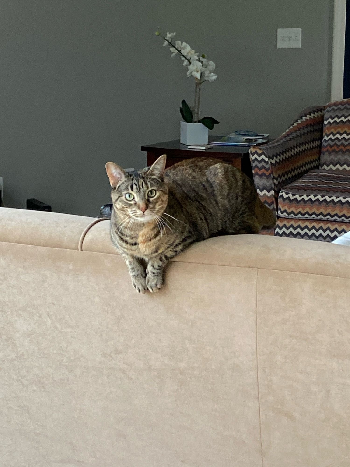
Which is closer to where the photo was taken from, the wooden side table at pixel [186, 153] or the tabby cat at pixel [178, 212]?
The tabby cat.
Tell me how far into the scene the white orchid at pixel [194, 71] sits, measured from the camera.
3.98 meters.
